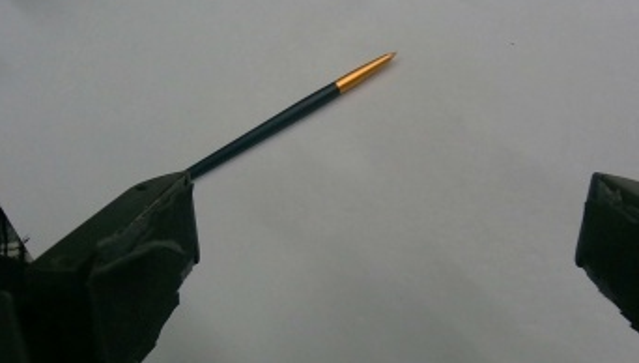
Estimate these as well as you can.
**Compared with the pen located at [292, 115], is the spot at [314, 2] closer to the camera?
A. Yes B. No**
B. No

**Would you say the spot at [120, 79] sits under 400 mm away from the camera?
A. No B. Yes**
B. Yes

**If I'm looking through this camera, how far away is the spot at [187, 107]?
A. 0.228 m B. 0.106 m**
A. 0.228 m

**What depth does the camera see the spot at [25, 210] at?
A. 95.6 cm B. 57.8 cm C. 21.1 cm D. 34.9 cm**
C. 21.1 cm

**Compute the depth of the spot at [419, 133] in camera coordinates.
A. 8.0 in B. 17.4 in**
A. 8.0 in

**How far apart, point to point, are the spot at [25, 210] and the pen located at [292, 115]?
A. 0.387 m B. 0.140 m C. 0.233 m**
B. 0.140 m

